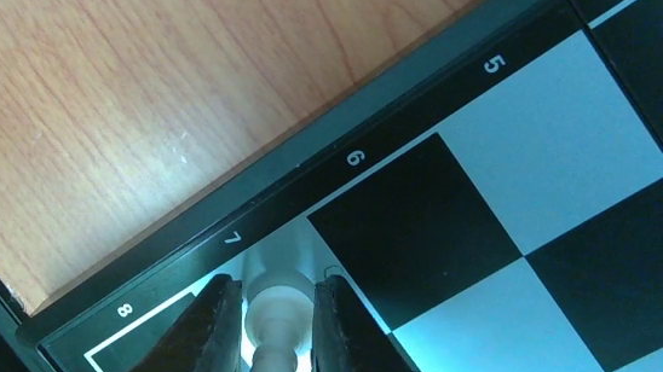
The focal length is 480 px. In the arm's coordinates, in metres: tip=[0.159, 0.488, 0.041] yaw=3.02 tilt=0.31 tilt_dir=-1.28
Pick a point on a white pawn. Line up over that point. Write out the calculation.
White pawn: pixel (278, 329)
Going straight down, the gripper lands at: (281, 300)
Offset right in the picture ≈ 0.000 m
Offset up in the picture ≈ -0.002 m
Picture right, in the arm's axes = (cos(yaw), sin(yaw)) = (cos(3.02), sin(3.02)) = (-0.993, 0.121)
Picture up, in the arm's axes = (-sin(yaw), cos(yaw)) = (-0.121, -0.993)
Move = offset right × picture right + offset up × picture up = 0.000 × (-0.993, 0.121) + (-0.002) × (-0.121, -0.993) = (0.000, 0.002) m
Goal = tip + move = (0.159, 0.488) + (0.000, 0.002) = (0.159, 0.490) m
Distance to move = √(0.000² + 0.002²) = 0.002 m
Lined up before the move (within 0.02 m)? 0.002 < 0.02, so yes
